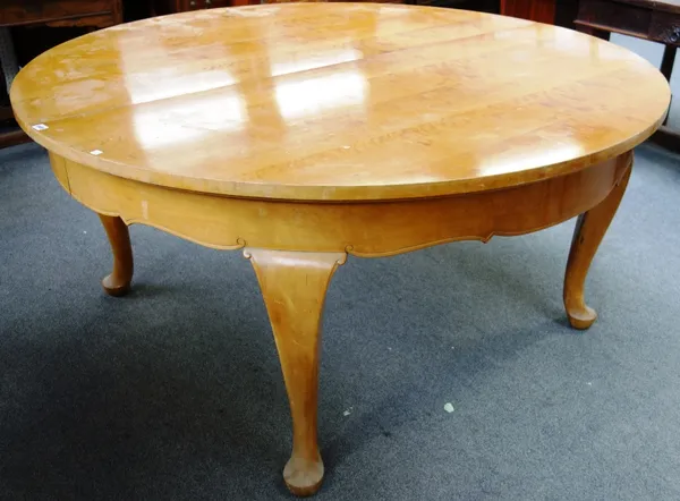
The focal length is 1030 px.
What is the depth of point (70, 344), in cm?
297.5
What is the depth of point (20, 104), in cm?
241.9
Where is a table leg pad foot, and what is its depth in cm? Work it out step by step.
Position in the image: (303, 476)
Opposite edges: (283, 474), (322, 477)
Size in the image = sqrt((322 - 283)^2 + (477 - 474)^2) = 39 px
Actual size: about 9.3 cm
Distance = focal length * actual size / size in the image = 1030 * 9.3 / 39 = 245.6 cm
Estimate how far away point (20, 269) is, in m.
3.349
